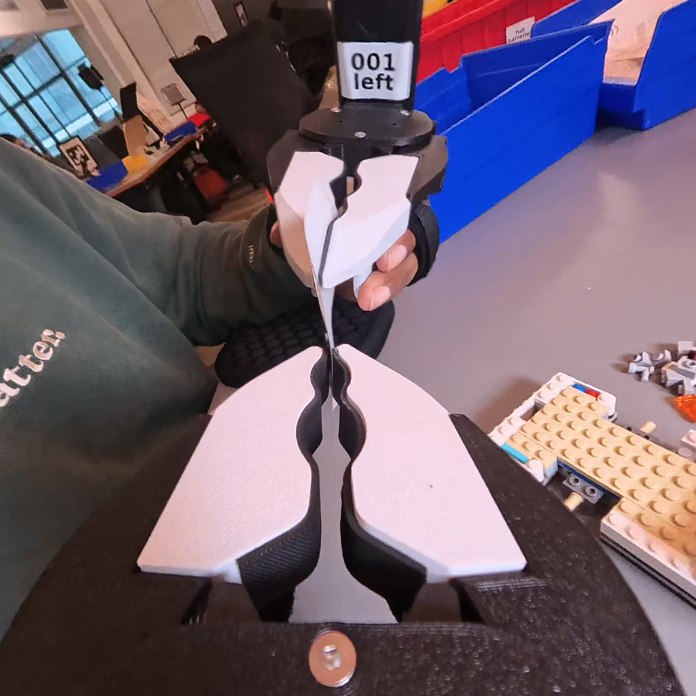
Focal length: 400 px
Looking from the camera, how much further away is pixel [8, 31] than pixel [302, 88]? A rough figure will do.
349cm
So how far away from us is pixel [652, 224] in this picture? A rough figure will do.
34cm
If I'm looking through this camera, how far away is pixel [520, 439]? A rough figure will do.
22cm
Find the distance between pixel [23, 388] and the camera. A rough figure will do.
23cm
